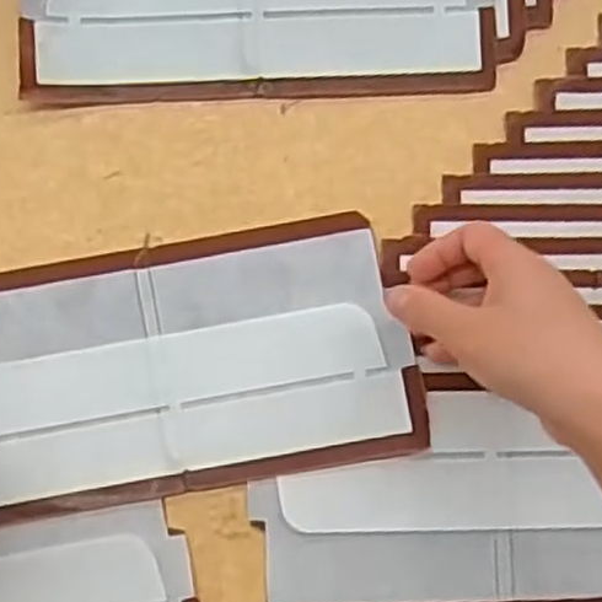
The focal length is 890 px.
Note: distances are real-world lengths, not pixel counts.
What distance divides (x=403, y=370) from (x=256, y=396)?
7.7cm

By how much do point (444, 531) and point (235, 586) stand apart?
0.361 feet

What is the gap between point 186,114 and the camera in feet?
1.520

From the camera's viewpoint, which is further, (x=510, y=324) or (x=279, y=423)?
(x=279, y=423)

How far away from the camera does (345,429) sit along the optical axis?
0.457 meters

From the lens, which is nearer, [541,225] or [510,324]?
[510,324]

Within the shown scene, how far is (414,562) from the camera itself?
0.457 m

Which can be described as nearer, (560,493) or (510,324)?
(510,324)

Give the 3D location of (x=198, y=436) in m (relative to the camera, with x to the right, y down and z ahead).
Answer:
(-0.053, 0.070, 0.455)

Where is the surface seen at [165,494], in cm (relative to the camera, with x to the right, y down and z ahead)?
(-6.9, 9.8, 44.9)

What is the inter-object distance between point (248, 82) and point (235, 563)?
9.80 inches

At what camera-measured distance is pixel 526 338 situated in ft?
1.193

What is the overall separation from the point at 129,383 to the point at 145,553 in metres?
0.085

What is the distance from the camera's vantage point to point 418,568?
0.457 meters

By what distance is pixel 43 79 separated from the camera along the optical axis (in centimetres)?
44.7

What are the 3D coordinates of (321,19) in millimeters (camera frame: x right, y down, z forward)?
(11, -149, 465)

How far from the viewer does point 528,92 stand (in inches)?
18.75

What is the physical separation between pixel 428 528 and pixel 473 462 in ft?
0.135

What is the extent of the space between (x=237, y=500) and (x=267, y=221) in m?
0.145

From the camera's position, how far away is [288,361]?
46.1cm

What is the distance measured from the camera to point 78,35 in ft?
1.474
